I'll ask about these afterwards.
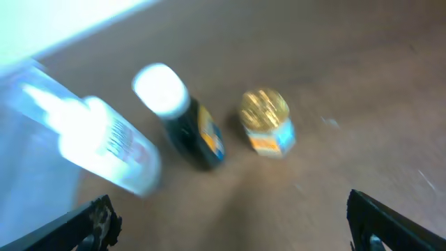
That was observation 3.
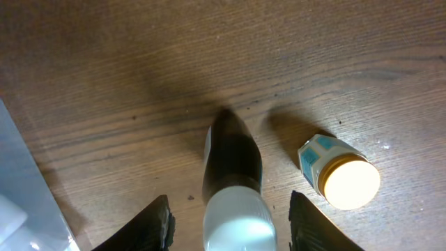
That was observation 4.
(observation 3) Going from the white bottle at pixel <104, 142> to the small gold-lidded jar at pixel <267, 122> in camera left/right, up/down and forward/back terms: 13.1 centimeters to the right, 1.6 centimeters up and 0.4 centimeters forward.
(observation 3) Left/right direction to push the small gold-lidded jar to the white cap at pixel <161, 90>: left.
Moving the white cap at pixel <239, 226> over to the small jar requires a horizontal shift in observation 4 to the right.
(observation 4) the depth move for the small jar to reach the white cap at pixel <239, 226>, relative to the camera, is closer
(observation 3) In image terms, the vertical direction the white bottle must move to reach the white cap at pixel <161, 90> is up.
